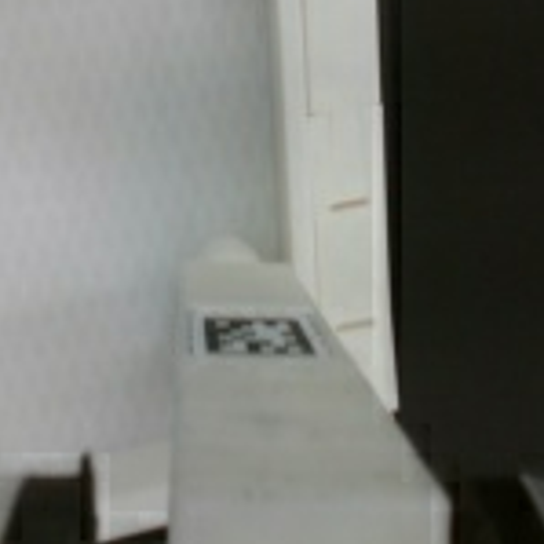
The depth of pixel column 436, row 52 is 0.19 m.
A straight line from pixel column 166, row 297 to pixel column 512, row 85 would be 0.12 m long.
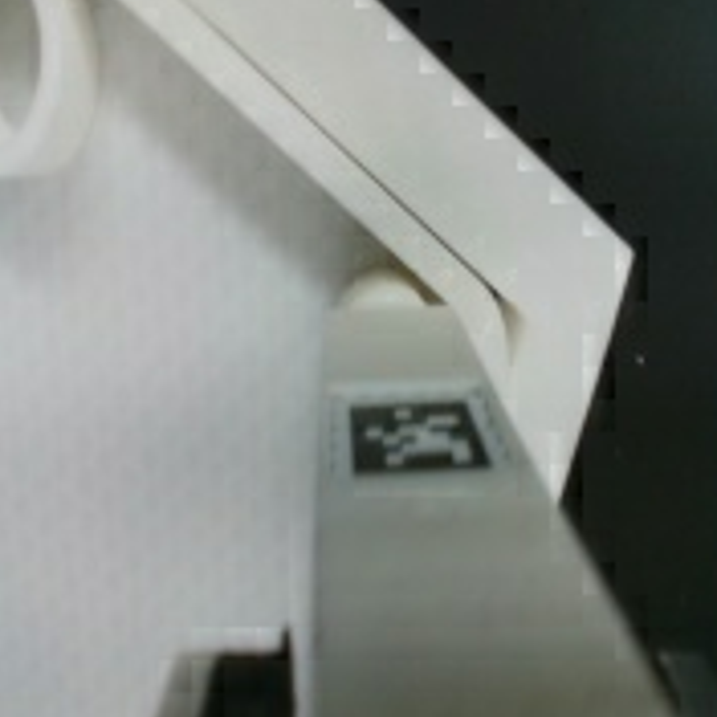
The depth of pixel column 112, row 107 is 0.18 m.
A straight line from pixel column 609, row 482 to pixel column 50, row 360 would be 0.16 m long.
